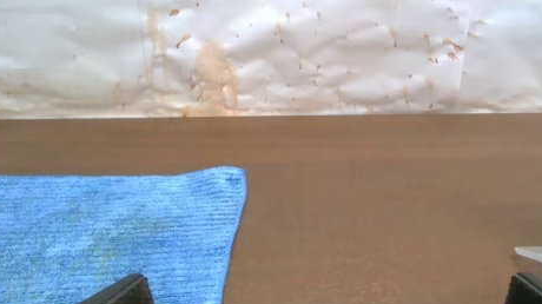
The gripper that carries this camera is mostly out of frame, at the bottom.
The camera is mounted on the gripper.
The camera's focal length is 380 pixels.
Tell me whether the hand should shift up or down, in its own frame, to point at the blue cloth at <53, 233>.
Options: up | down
down
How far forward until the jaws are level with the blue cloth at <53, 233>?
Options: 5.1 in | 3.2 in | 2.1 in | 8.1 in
8.1 in
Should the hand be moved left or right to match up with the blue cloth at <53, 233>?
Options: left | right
left
